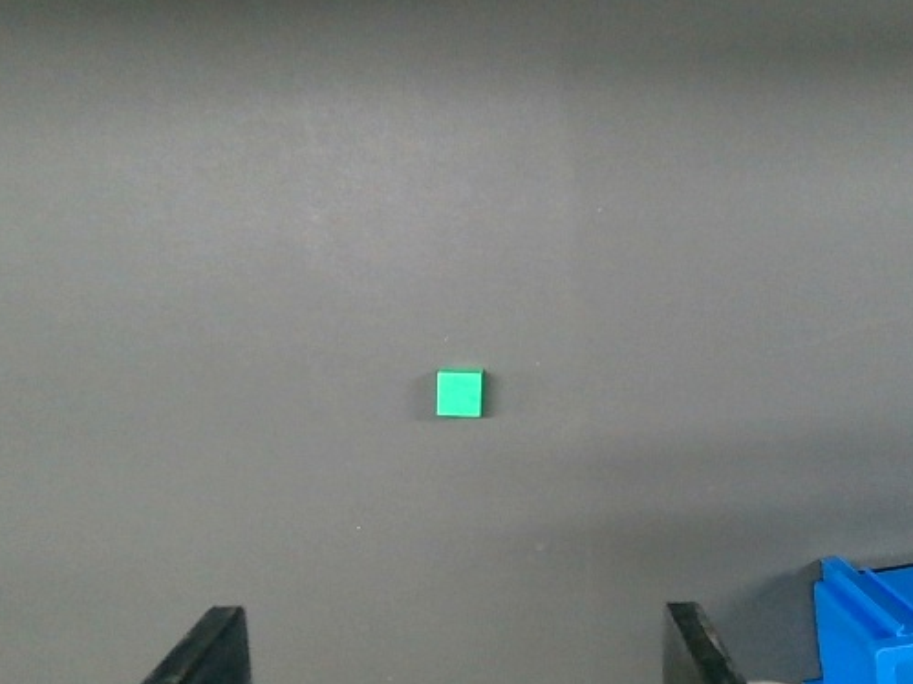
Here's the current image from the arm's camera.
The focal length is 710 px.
Please work out how wide the green cube at (458, 395) is.
A: 0.018 m
B: 0.039 m
C: 0.082 m
D: 0.175 m
Answer: B: 0.039 m
Compute the depth of the green cube at (458, 395) in camera coordinates.
A: 0.294 m
B: 0.412 m
C: 0.577 m
Answer: C: 0.577 m
